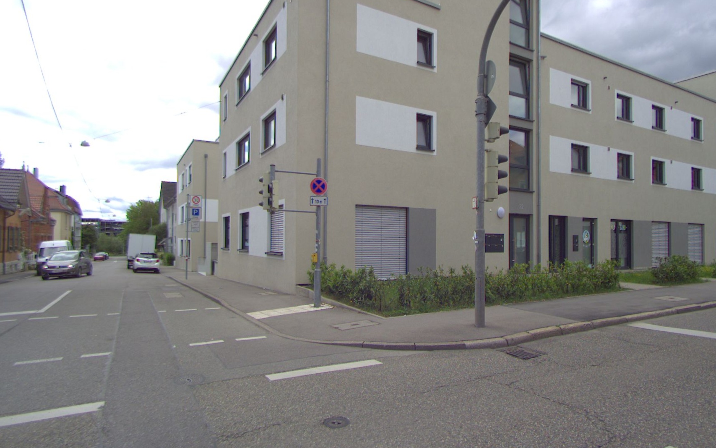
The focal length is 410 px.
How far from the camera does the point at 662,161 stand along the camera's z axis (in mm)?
22725

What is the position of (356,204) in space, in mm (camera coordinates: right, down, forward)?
(-45, -601, 13279)

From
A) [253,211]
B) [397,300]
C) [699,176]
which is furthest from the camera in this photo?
[699,176]

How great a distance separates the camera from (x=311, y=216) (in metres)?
12.4

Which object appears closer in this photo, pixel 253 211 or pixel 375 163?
pixel 375 163

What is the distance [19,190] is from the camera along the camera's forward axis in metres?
34.6

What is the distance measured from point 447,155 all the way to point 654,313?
27.2 feet

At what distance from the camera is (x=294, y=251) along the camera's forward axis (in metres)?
12.1

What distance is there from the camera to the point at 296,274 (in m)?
12.1

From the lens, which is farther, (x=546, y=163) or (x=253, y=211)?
(x=546, y=163)

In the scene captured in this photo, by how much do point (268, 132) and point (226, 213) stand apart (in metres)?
6.93

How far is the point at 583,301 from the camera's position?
9.21 meters

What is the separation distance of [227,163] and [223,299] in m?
10.6

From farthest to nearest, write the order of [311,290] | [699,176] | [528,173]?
[699,176], [528,173], [311,290]

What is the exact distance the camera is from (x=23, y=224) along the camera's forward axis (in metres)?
42.1

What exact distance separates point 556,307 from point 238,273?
524 inches

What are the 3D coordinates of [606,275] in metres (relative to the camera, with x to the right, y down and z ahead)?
(7.30, 1.45, 12.03)

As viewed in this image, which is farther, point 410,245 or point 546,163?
point 546,163

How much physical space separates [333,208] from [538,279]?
240 inches

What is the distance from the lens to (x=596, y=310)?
824 cm

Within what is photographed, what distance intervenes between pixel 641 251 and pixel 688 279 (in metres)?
9.00

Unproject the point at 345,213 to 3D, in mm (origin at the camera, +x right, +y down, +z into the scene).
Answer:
(-387, -318, 12935)

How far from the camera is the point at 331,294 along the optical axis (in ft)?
33.3
